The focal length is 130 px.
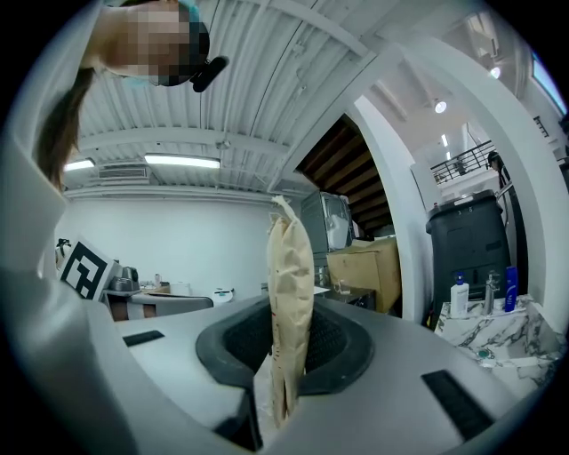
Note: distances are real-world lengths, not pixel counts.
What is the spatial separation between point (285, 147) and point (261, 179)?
991 mm

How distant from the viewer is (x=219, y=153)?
201.3 centimetres

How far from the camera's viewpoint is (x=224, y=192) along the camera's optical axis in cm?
266.6

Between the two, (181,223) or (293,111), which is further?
(181,223)

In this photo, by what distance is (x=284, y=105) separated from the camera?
1347mm

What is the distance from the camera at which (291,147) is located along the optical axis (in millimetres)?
1872

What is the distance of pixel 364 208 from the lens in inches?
98.13

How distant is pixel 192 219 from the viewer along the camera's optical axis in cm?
262.6

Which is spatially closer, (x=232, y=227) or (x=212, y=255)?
(x=212, y=255)

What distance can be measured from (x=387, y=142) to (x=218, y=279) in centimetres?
355.0

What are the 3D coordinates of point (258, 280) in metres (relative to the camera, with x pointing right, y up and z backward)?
(-0.637, -1.178, -2.918)

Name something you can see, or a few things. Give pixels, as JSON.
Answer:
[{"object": "package", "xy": [291, 294]}]

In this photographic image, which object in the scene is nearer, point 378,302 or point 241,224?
point 378,302

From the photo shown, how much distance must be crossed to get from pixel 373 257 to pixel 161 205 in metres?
3.791

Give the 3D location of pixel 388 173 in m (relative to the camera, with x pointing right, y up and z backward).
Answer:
(0.806, 0.437, -0.872)

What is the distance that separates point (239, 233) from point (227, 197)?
0.871 m

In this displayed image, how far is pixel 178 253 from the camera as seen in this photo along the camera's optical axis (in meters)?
2.327

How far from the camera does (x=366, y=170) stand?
6.302 feet
